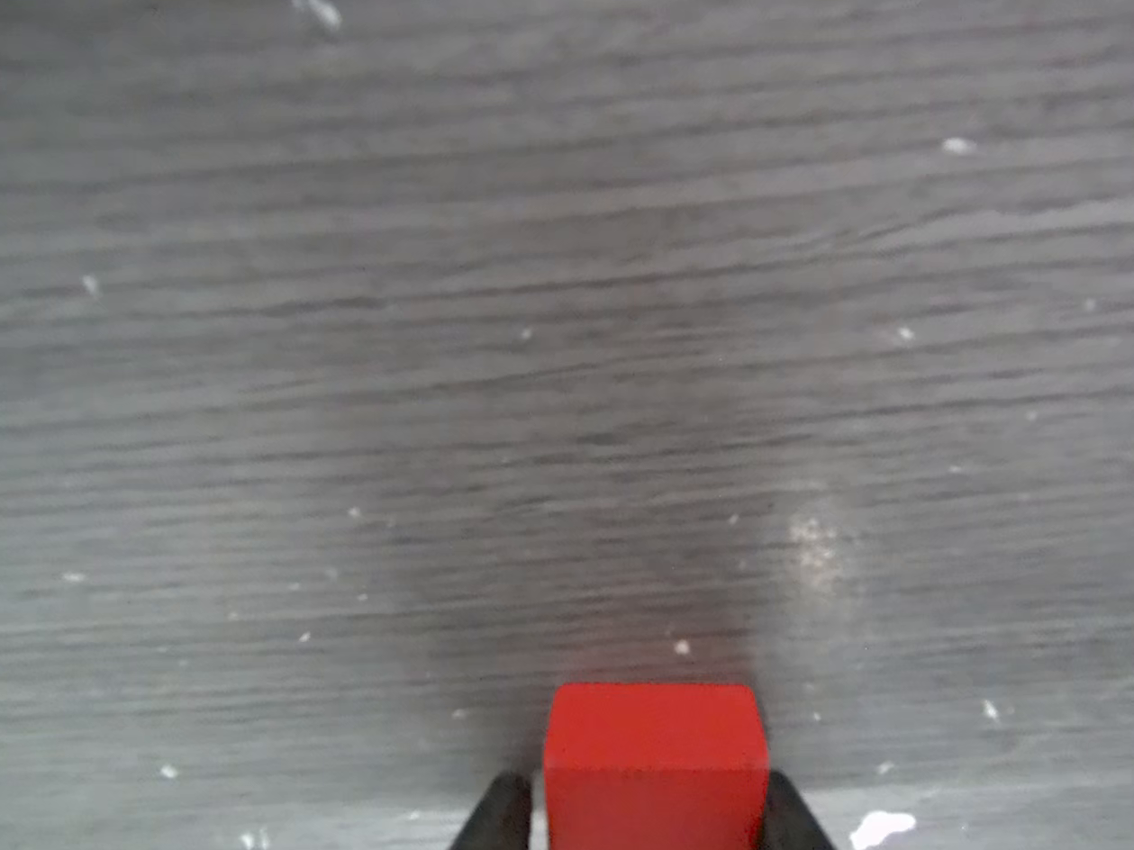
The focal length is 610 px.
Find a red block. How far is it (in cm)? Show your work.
Pixel: (657, 755)
Opposite edges: (547, 808), (762, 808)
Size in the image = 762 − 547 = 215 px
Physical size ≈ 2.8 cm
Depth = focal length × physical size ÷ size in the image = 610 × 2.8 ÷ 215 = 7.9 cm
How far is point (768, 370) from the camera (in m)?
0.074
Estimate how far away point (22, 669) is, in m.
0.087
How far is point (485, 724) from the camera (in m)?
0.092
